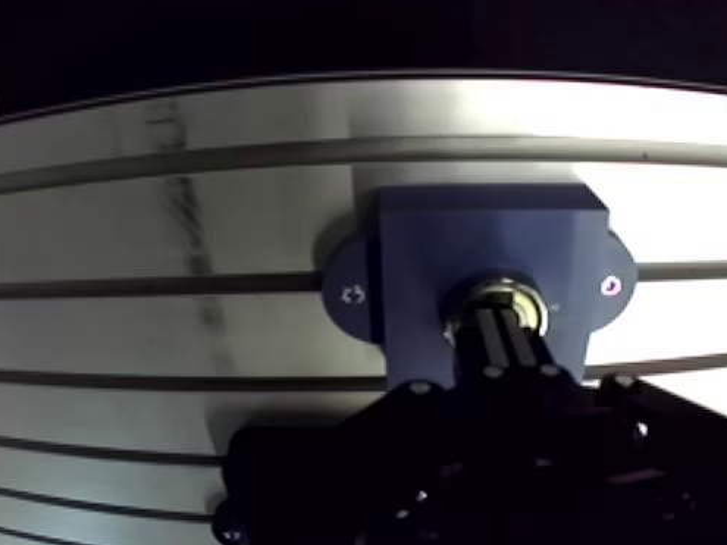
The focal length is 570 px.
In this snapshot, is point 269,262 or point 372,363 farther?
point 372,363

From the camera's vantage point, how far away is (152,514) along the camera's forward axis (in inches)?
11.54

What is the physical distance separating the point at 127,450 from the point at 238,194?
0.164 meters

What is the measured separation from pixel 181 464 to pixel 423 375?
148mm

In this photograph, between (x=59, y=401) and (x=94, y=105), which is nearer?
(x=94, y=105)

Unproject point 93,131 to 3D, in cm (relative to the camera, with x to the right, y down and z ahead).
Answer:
(-9.9, -5.1, 18.5)

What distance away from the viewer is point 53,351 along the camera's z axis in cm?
23.4

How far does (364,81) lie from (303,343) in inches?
4.17

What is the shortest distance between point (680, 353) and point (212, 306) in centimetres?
20.4

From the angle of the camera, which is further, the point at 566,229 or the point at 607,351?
the point at 607,351

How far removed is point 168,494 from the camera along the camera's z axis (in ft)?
0.914

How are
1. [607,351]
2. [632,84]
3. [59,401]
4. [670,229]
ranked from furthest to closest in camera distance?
[59,401]
[607,351]
[670,229]
[632,84]

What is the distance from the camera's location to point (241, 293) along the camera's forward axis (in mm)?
217

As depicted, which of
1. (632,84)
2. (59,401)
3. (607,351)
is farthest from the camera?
(59,401)

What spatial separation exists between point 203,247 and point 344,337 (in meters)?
0.065

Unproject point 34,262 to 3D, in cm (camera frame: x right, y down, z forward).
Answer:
(-14.1, -0.5, 21.2)

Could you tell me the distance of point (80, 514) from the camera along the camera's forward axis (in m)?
0.298

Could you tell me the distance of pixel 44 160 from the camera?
0.190 metres

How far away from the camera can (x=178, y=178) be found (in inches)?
7.65

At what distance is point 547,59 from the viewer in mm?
173

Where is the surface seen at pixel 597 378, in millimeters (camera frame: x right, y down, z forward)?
(104, 47, 234)

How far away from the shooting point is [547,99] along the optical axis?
0.578ft
